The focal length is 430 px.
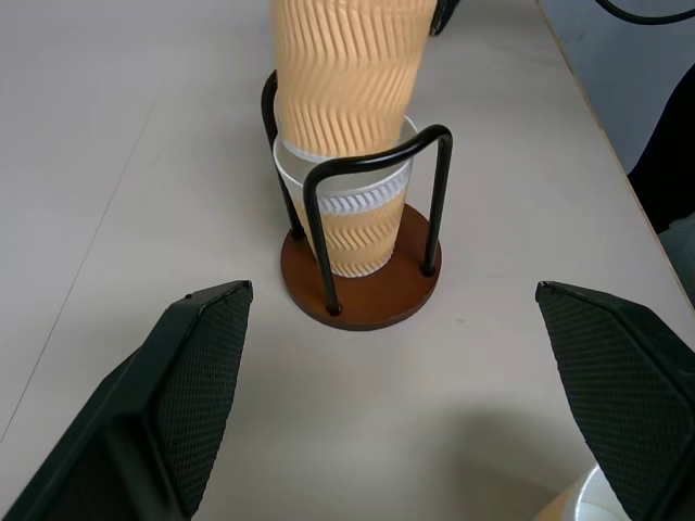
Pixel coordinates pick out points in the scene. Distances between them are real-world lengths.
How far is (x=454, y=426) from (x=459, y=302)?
76mm

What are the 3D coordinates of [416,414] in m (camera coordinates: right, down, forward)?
(0.037, 0.082, 0.231)

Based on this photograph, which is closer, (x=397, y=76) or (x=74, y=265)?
(x=397, y=76)

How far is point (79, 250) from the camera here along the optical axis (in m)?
0.299

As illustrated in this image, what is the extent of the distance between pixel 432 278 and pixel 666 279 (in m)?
0.154

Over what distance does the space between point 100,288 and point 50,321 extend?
3.6 centimetres

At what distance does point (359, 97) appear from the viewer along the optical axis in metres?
0.161

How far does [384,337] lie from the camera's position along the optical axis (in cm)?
25.8

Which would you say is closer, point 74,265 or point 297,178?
point 297,178

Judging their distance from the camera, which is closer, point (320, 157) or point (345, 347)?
point (320, 157)

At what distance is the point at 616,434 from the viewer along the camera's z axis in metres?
0.074

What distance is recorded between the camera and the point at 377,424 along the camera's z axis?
229mm

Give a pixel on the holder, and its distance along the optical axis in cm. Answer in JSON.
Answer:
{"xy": [349, 221], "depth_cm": 21.0}

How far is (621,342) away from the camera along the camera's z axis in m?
0.073

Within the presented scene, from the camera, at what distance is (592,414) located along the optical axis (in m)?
0.081

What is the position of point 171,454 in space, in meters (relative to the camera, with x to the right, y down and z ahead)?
(-0.027, 0.029, 0.064)

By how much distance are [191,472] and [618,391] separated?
74 millimetres

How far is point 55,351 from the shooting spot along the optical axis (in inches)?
10.24
